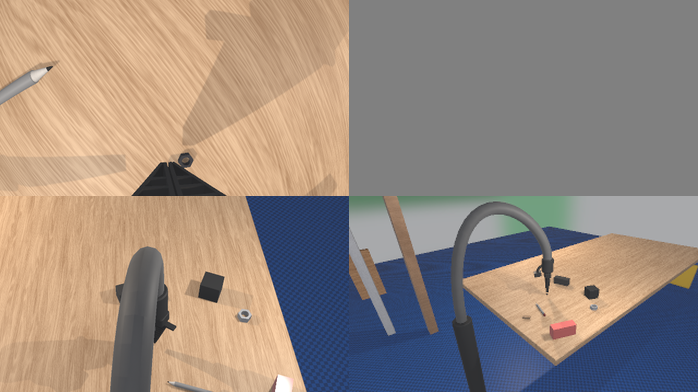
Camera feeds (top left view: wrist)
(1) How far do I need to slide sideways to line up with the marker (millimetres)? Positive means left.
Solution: +125
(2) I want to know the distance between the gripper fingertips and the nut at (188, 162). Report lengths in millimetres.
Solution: 27
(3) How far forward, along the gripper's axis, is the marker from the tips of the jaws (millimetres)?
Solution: 19
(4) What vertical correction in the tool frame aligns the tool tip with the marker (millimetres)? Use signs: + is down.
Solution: -52
